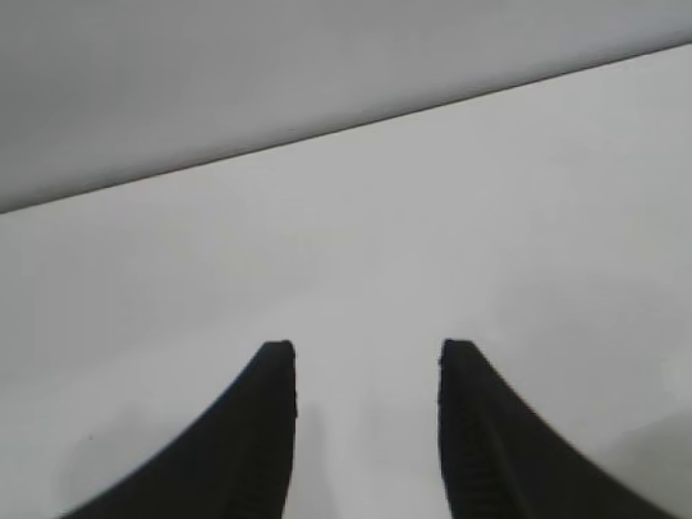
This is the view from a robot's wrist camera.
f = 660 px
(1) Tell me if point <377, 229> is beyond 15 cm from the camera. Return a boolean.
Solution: True
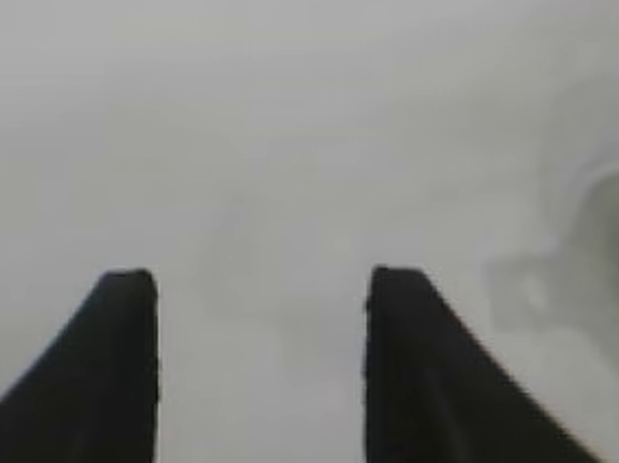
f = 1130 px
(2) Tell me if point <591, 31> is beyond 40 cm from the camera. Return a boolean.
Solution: False
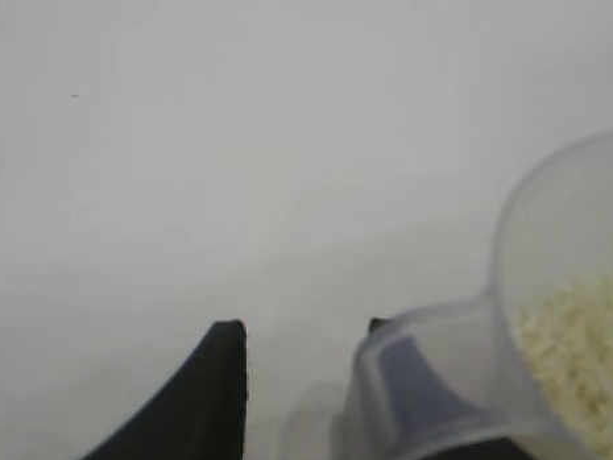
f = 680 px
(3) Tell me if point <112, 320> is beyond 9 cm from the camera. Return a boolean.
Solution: True
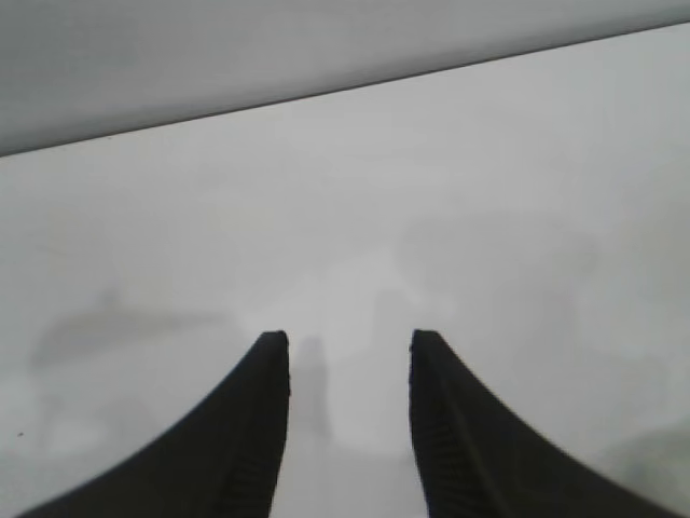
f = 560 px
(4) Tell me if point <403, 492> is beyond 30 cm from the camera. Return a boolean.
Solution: False
